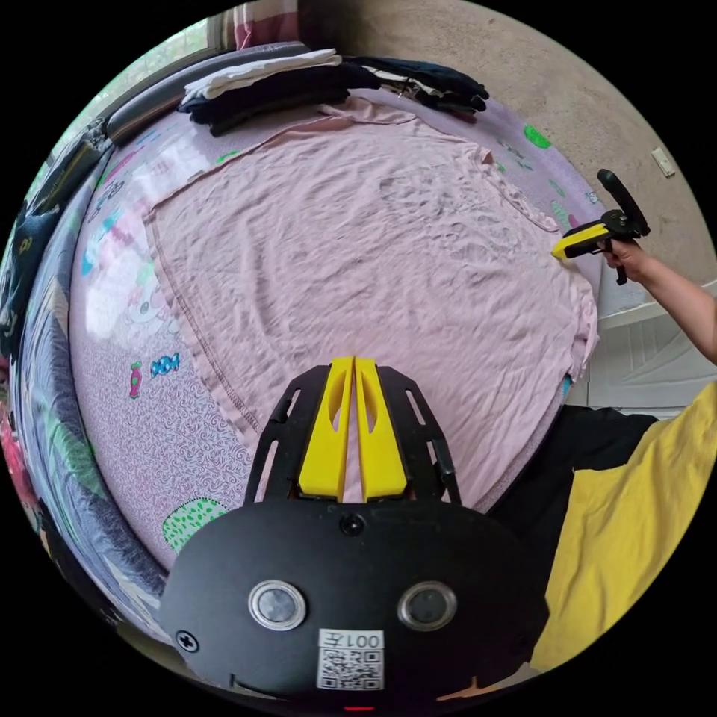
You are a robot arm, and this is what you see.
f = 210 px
The 3D distance between the spot at 233,341 and the spot at 267,299 comes to 4.4 cm.
Between the spot at 344,299 and the spot at 343,202, the distance is 11.6 cm.
The actual distance between the spot at 178,394 and the spot at 303,184 is close to 24.9 cm.
The camera sees the spot at 344,299 at a depth of 16.4 cm.
Along the camera's viewing axis, the spot at 255,412 is 14.5 cm out.
Of the spot at 178,394 and the spot at 343,202, the one nearer the lens is the spot at 178,394.
Seen from the camera, the spot at 303,184 lies at a depth of 17.6 cm.
Along the camera's viewing axis, the spot at 233,341 is 14.9 cm out.
